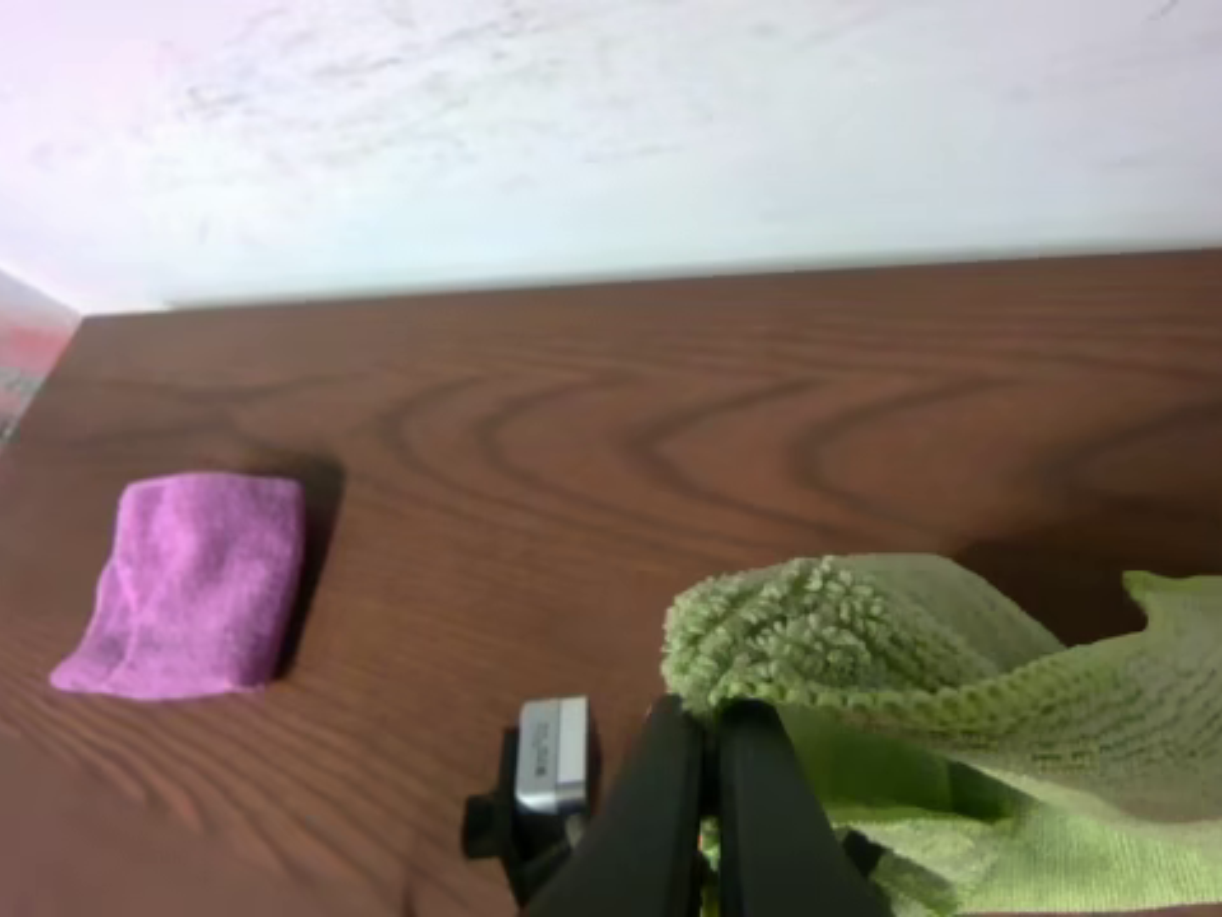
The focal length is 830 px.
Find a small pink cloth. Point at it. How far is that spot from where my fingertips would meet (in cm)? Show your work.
Where the fingertips would meet: at (703, 758), depth: about 9.5 cm
Small pink cloth: at (199, 574), depth: about 47.5 cm
Ahead = object depth - fingertip depth = 47.5 - 9.5 = 38.0 cm
Right of the fingertips: about -29.3 cm
Down from the fingertips: about 3.5 cm
Distance = sqrt(ahead^2 + right^2 + down^2) = sqrt(38.0^2 + (-29.3)^2 + 3.5^2) = 48.1 cm
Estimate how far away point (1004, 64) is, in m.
0.327
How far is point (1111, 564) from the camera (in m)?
0.302
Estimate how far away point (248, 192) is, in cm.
59.3
